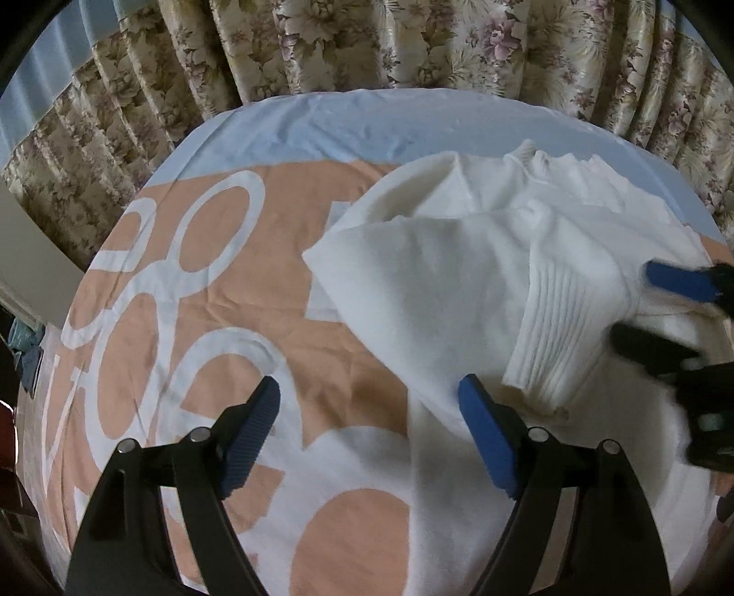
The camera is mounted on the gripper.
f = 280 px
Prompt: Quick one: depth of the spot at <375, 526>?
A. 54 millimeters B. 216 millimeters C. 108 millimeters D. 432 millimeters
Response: C

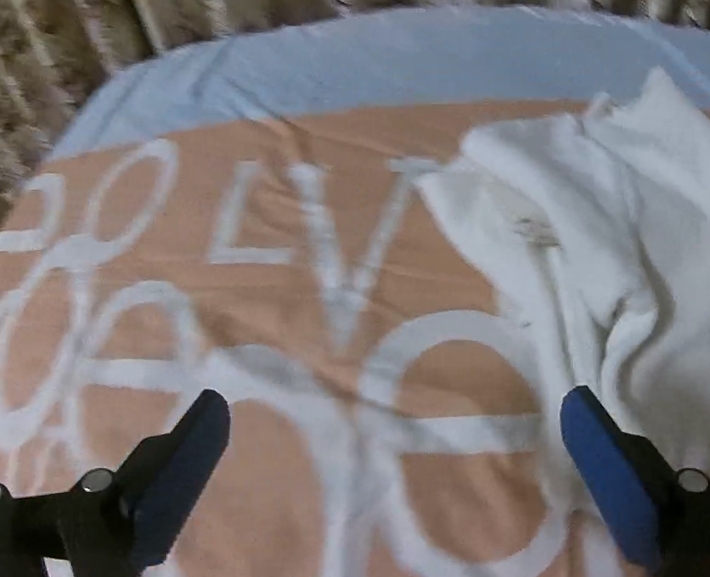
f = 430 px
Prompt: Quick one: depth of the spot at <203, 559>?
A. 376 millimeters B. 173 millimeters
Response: B

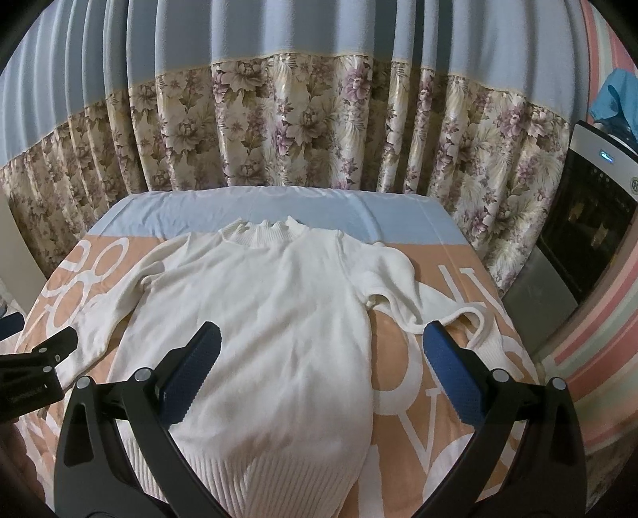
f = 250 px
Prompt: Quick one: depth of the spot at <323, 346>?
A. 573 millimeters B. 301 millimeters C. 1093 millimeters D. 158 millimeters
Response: B

